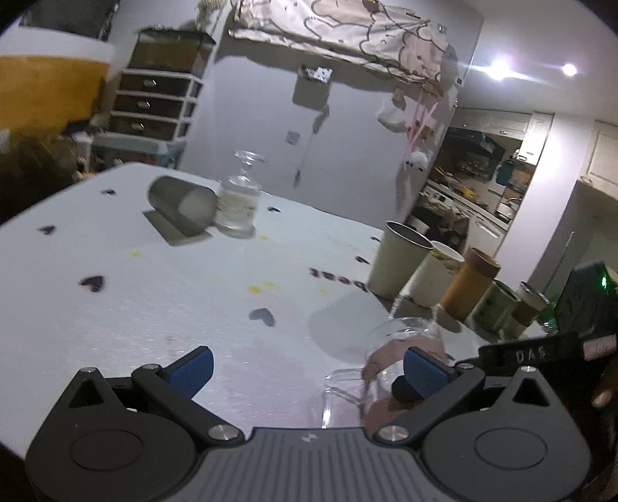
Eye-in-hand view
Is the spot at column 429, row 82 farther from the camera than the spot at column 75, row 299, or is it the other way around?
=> spot at column 429, row 82
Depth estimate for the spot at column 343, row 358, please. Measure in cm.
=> 28.8
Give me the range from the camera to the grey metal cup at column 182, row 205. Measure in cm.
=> 34.8
